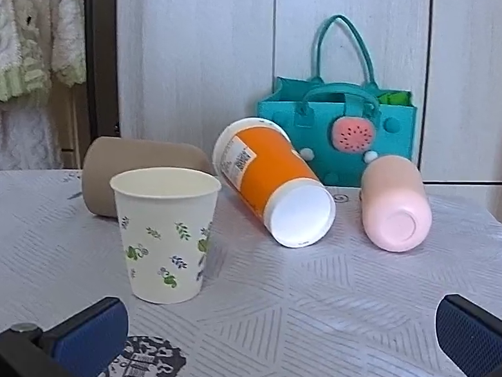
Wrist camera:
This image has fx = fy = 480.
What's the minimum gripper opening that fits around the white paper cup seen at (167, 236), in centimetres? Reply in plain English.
The breadth of the white paper cup seen at (167, 236) is about 6.0 cm.

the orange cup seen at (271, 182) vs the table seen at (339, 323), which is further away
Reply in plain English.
Between the orange cup seen at (271, 182) and the table, the greater distance from the camera belongs to the orange cup.

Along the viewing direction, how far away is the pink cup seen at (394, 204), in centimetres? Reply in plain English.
The pink cup seen at (394, 204) appears at a camera distance of 38.4 cm.

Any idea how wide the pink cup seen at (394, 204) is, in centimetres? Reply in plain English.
The width across the pink cup seen at (394, 204) works out to 5.7 cm.

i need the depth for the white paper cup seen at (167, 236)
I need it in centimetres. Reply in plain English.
The white paper cup seen at (167, 236) is at a depth of 29.3 cm.

